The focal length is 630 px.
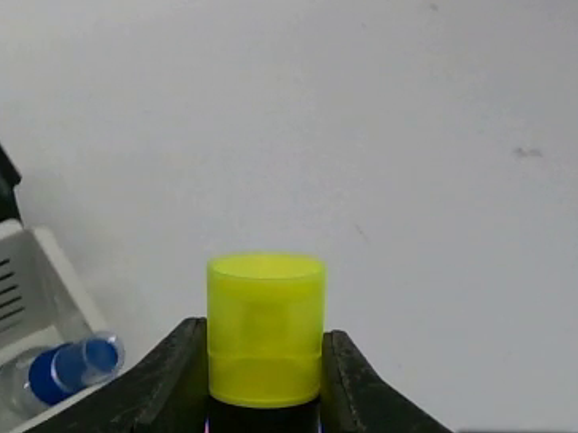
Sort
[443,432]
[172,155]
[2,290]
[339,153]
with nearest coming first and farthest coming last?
[443,432] → [2,290] → [172,155] → [339,153]

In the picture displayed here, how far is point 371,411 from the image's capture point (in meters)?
0.090

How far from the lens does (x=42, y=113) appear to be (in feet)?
1.388

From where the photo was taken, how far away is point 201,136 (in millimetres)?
442

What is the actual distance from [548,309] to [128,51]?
35.2 centimetres

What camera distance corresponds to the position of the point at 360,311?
39.5 cm

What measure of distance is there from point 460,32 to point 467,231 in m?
0.215

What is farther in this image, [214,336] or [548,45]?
[548,45]

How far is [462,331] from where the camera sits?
1.319ft

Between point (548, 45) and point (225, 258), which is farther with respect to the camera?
point (548, 45)

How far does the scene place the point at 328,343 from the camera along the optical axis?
0.425 feet

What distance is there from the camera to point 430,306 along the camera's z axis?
40.8cm

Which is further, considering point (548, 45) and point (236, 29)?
point (548, 45)

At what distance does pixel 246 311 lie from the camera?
0.128 meters

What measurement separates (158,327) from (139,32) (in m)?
0.239

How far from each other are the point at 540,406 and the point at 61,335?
0.957 ft

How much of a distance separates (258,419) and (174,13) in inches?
16.88

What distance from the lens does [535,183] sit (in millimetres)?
491

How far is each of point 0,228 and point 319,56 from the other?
1.056 ft

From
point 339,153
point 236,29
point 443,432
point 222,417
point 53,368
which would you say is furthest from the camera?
point 236,29

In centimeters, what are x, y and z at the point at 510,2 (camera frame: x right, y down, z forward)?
(21.2, -20.4, 61.5)

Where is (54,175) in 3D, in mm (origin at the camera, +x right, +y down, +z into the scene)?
(-148, -25, 399)

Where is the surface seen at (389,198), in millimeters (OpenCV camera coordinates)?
(72, -12, 450)
